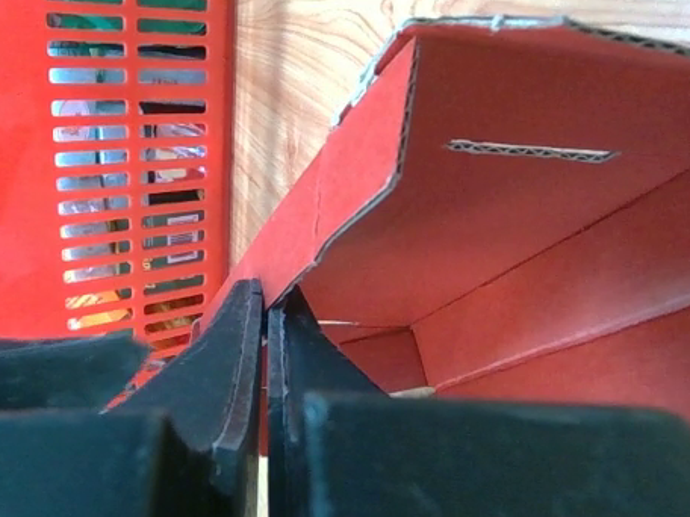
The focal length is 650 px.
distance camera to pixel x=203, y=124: 39.9 centimeters.
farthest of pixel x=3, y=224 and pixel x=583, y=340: Pixel x=3, y=224.
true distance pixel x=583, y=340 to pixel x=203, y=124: 29.4 centimeters.
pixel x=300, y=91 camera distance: 30.9 centimeters.
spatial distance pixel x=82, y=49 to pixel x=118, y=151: 6.3 centimeters.
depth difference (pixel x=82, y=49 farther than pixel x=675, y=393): 19.6 centimeters.
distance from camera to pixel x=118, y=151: 37.3 centimeters.
